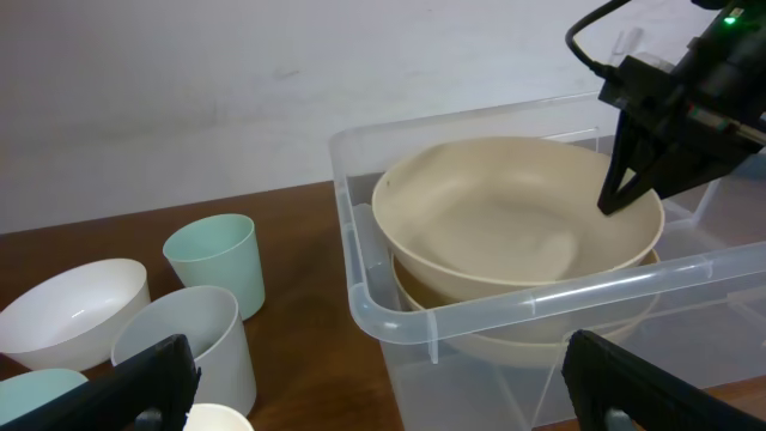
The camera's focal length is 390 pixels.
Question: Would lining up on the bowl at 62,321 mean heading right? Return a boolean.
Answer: False

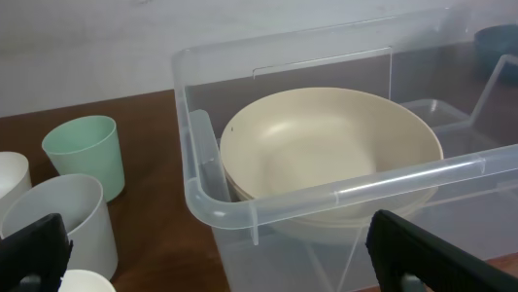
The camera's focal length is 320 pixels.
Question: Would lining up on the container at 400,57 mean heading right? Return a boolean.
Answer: True

